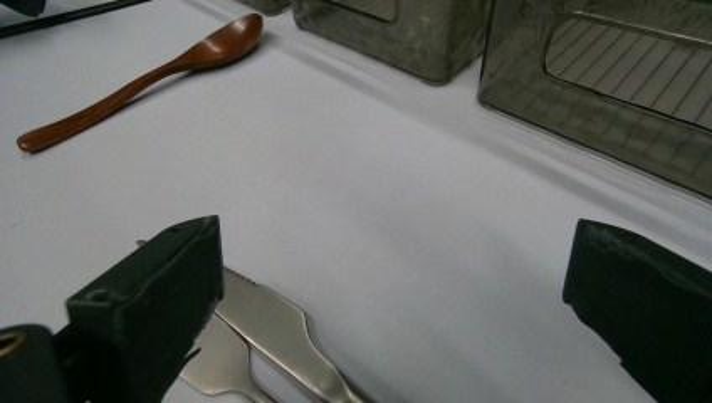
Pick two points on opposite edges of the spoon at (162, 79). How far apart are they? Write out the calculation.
True size ≈ 17.3 cm
Edge pixels: (27, 152), (261, 26)
Apparent size = √((261 - 27)² + (152 - 26)²) = 266 px
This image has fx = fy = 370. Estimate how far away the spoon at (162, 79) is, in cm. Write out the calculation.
Distance from the camera = focal length × true size / apparent size = 370 × 17.3 / 266 = 24.1 cm
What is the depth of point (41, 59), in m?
0.312
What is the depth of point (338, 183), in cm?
18.7
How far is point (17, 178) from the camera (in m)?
0.218
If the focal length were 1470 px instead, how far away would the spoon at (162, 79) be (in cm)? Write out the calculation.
Distance from the camera = focal length × true size / apparent size = 1470 × 17.3 / 266 = 95.6 cm
